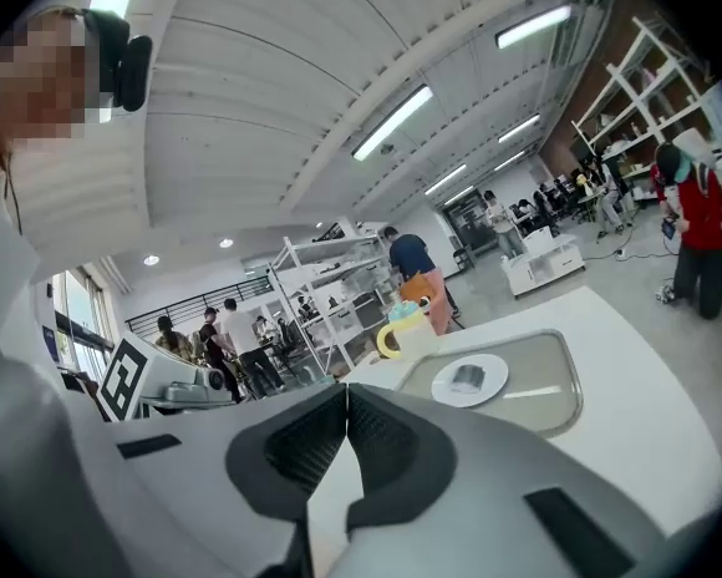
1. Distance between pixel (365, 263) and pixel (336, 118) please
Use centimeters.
Straight line: 191.6 cm.
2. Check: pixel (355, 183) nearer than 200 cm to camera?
nope
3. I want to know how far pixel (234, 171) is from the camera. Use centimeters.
Roughly 169.8 cm from the viewpoint.
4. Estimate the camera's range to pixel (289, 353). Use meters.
That's 4.262 m.
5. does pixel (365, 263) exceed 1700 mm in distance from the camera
yep
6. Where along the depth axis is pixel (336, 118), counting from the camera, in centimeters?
Depth: 173.0 cm.
